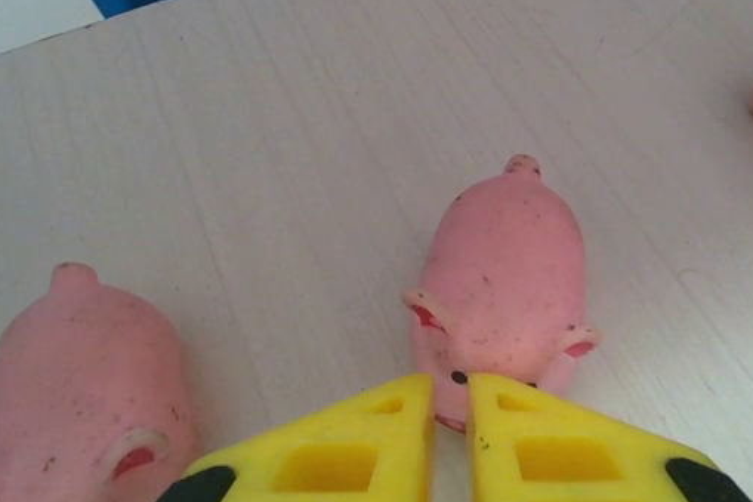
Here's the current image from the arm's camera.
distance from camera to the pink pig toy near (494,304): 4 inches
